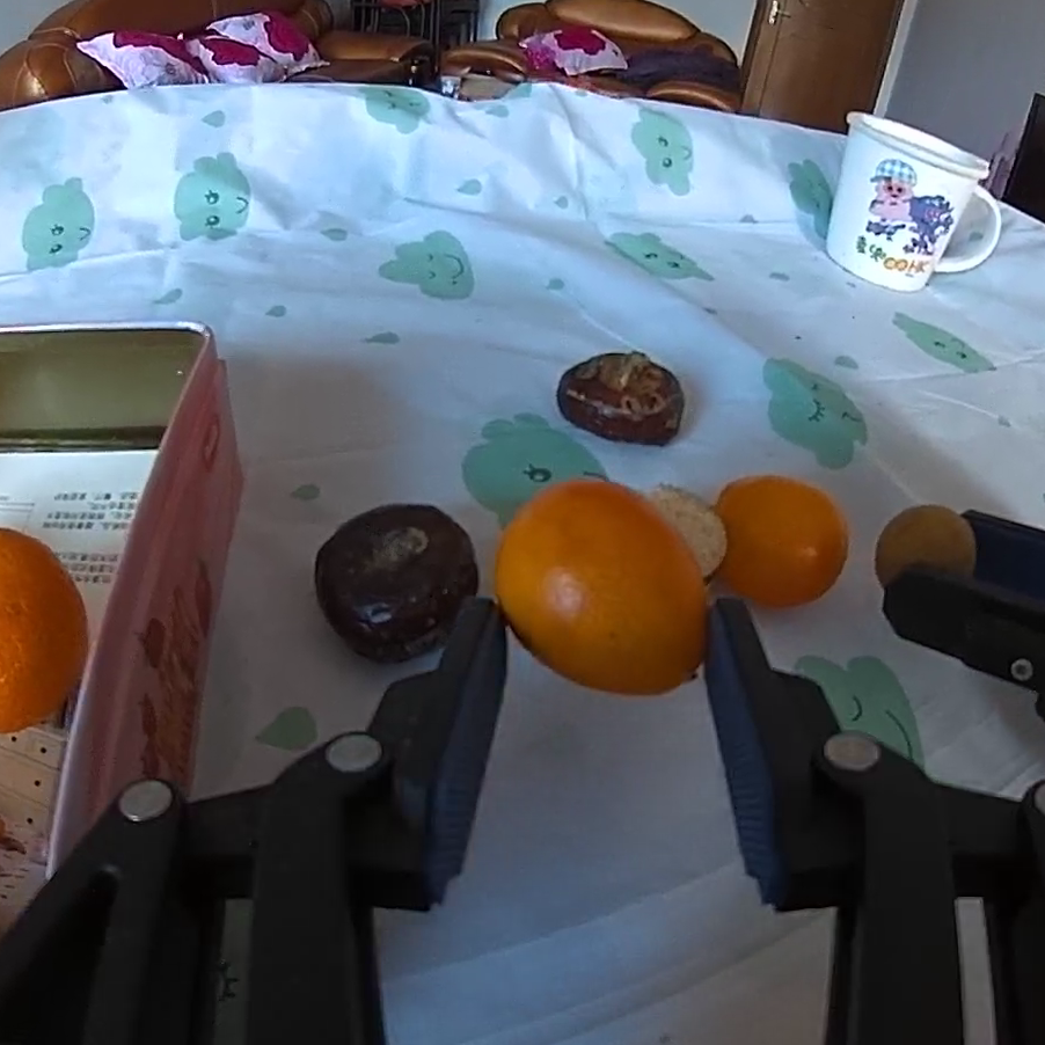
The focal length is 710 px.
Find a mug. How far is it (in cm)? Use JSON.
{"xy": [911, 189], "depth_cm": 38.0}
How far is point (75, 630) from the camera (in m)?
0.12
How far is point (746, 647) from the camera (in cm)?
10.1
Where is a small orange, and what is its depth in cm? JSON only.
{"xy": [601, 591], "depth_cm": 10.8}
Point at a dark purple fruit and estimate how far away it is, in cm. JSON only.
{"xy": [395, 570], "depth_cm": 15.0}
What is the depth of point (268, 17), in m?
2.44
